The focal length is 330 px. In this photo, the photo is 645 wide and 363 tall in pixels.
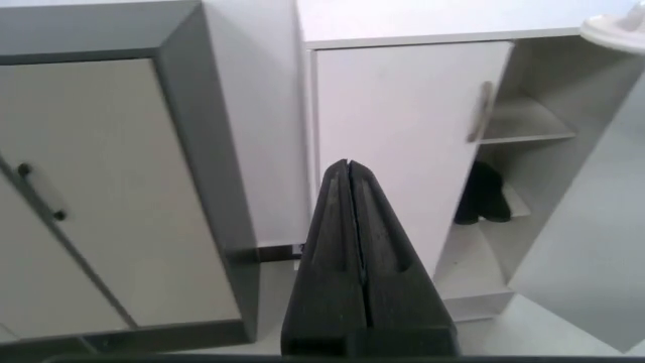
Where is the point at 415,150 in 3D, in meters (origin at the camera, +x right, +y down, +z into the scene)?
(0.145, -0.055, 0.508)

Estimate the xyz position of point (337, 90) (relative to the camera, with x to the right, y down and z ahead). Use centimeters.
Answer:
(2.1, -12.6, 43.2)

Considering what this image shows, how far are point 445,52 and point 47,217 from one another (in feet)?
2.099

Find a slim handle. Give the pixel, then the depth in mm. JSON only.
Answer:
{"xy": [482, 111], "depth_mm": 473}

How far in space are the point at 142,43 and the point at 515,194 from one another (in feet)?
2.661

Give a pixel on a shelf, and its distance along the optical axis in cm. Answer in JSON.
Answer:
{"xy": [524, 120], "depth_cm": 64.4}

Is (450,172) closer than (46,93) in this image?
No

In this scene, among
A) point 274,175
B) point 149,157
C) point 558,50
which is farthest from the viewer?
point 274,175

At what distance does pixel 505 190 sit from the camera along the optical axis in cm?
79.8

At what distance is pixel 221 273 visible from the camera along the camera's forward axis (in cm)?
66.7

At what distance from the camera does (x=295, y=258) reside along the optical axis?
1092mm

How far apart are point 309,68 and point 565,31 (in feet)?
1.104

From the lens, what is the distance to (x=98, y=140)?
444 millimetres

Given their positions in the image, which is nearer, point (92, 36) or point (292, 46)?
point (92, 36)

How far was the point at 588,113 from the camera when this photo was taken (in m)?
0.583

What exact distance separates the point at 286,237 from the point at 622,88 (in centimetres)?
84.0

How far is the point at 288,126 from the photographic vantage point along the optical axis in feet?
2.551

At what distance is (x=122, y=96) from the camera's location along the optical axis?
1.342 feet

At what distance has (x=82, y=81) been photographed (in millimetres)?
392
